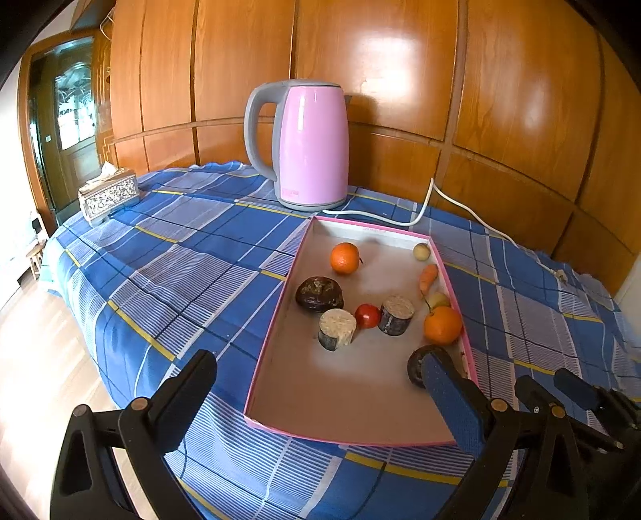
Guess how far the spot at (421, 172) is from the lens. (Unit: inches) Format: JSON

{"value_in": 19.3}

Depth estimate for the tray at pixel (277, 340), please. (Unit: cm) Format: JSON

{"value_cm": 22.5}

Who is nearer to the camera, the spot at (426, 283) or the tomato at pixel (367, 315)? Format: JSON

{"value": "tomato at pixel (367, 315)"}

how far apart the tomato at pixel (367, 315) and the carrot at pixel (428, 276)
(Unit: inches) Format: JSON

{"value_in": 4.7}

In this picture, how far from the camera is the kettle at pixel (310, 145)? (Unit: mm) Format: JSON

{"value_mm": 369}

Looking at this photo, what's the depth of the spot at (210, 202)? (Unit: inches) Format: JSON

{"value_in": 18.8}

